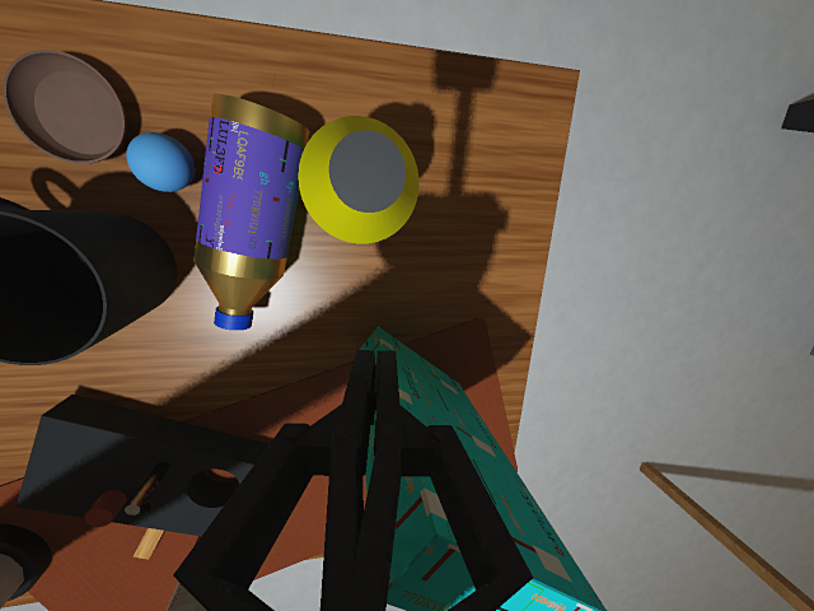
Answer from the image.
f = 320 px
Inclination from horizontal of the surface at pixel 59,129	0 deg
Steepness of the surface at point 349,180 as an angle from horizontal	0 deg
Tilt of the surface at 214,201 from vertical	60 deg
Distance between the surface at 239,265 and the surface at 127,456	9.0 in
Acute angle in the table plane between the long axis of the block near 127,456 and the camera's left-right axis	27 deg
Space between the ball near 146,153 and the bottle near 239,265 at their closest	0.6 in
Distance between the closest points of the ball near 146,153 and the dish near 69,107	0.4 in
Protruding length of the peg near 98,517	0.8 in
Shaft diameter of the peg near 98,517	0.9 in
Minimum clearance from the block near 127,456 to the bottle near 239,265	5.3 in
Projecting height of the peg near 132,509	1.9 in
